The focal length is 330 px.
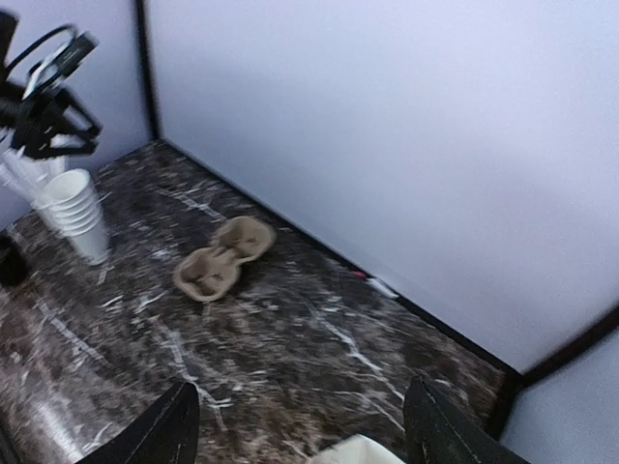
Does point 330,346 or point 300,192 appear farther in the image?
point 300,192

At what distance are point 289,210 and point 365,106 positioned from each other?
320 mm

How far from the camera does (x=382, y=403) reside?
1.599 feet

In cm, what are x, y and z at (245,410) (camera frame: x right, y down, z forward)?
(-8.6, 27.6, 46.1)

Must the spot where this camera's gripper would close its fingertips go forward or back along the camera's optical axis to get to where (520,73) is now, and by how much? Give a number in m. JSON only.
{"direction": "forward", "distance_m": 0.225}

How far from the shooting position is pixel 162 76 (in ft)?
2.642

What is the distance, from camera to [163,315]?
55.6 cm

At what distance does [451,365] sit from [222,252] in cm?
48.4

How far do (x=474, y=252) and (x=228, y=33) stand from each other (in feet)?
2.043

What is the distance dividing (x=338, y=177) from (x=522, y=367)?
54.6cm

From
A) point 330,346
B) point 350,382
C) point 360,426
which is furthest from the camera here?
point 330,346

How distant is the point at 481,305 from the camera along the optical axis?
1.771 feet

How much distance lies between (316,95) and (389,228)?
27.2 centimetres

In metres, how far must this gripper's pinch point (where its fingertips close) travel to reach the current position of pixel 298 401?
0.442

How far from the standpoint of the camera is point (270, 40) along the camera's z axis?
53.4 cm

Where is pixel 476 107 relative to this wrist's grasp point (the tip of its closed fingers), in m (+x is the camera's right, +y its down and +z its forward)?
(0.237, -0.221, 0.290)

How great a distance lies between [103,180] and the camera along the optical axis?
789mm

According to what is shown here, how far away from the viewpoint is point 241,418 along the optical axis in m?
0.452

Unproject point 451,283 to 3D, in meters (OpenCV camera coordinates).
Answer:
(0.277, 0.094, 0.563)

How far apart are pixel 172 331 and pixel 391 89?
0.535 m

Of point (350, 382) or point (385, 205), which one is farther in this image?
point (385, 205)

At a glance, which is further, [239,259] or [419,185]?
[239,259]

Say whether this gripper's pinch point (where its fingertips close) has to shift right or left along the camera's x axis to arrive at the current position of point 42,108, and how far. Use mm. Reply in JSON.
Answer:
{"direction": "left", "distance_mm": 286}

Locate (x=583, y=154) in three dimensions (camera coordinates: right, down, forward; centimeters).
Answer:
(36.4, -10.1, 31.0)

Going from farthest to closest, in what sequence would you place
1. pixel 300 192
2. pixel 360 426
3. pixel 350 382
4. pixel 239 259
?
pixel 300 192, pixel 239 259, pixel 350 382, pixel 360 426

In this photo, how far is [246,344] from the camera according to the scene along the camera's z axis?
539 mm

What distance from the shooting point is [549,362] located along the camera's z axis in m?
0.470
